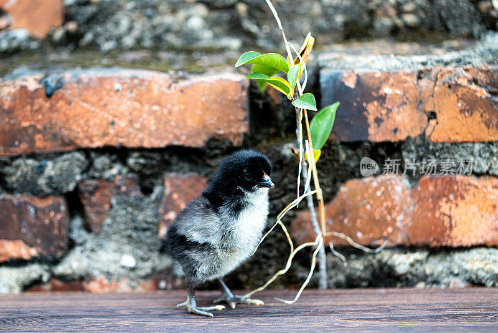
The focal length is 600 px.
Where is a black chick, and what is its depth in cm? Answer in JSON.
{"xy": [221, 227], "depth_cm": 36.5}
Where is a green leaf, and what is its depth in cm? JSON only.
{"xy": [264, 60], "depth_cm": 35.4}
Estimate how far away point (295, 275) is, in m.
0.416
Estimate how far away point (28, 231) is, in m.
0.404
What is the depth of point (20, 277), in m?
0.409
